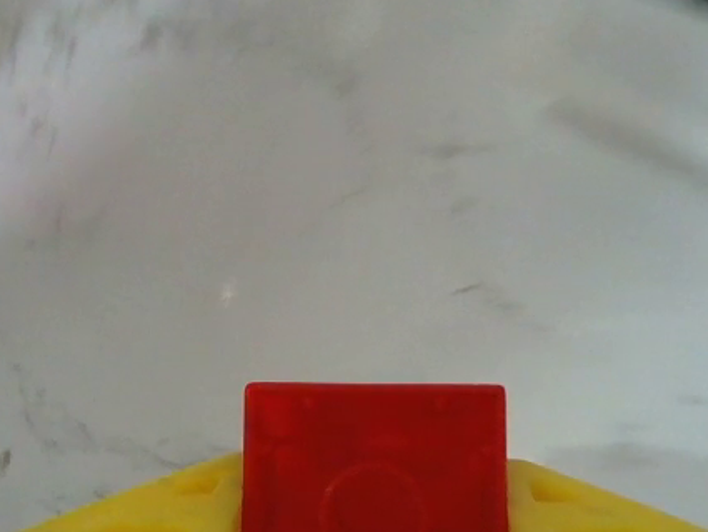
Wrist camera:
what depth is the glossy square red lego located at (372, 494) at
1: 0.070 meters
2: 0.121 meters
1
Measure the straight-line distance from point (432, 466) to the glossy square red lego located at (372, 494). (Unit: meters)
0.007 meters
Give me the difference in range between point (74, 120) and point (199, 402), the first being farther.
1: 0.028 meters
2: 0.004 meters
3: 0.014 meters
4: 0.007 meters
1
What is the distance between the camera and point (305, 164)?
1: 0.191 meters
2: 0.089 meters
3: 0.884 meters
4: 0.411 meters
1
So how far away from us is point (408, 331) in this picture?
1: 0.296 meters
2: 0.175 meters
2
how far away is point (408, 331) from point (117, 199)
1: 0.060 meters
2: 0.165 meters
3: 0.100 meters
3
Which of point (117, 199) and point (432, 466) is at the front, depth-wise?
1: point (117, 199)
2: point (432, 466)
2
